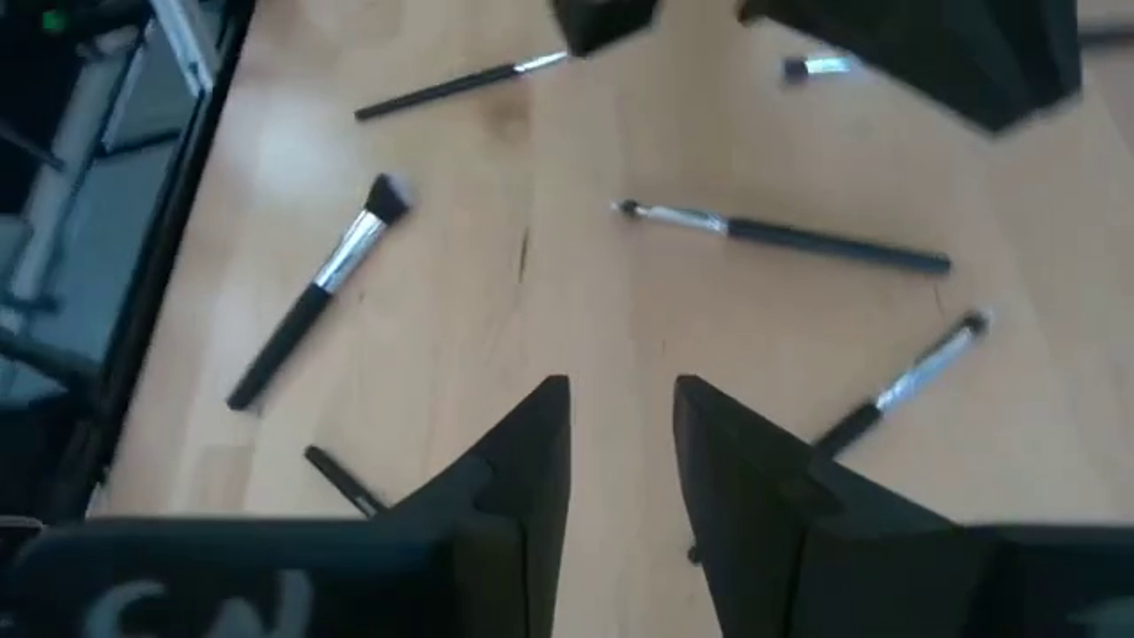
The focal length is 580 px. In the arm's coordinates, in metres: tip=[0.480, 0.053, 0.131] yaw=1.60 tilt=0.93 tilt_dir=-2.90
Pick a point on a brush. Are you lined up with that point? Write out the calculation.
Brush: at (387, 204)
Going straight down, the gripper lands at: (686, 537)
Error right in the image ≈ -0.142 m
Error up in the image ≈ 0.176 m
Image right, in the arm's axes = (cos(yaw), sin(yaw)) = (cos(1.60), sin(1.60)) = (-0.029, 1.000)
Image up, in the arm's axes = (-sin(yaw), cos(yaw)) = (-1.000, -0.029)
Move = error right · image right + error up · image up = -0.142 · (-0.029, 1.000) + 0.176 · (-1.000, -0.029) = (-0.172, -0.147) m
New position = tip + move = (0.480, 0.053) + (-0.172, -0.147) = (0.308, -0.094) m
Distance to move = √((-0.172)² + (-0.147)²) = 0.226 m
Lined up (within 0.02 m)? 0.226 ≥ 0.02, so no
